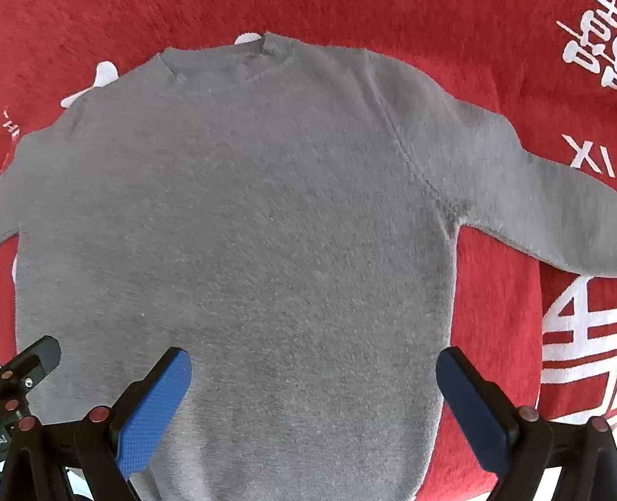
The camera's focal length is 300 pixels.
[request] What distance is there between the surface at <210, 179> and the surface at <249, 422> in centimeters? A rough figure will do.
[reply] Just about 19cm.
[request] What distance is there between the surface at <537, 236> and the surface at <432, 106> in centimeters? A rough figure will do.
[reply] Just about 16cm.
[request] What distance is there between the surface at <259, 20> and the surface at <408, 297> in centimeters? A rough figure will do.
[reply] Just about 32cm.
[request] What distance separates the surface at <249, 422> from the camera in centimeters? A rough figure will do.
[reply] 19cm, roughly.
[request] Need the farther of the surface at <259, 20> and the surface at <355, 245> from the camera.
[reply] The more distant is the surface at <259, 20>.
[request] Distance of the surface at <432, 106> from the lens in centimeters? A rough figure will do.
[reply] Approximately 24cm.
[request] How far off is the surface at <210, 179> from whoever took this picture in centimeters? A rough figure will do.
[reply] Maybe 23cm.
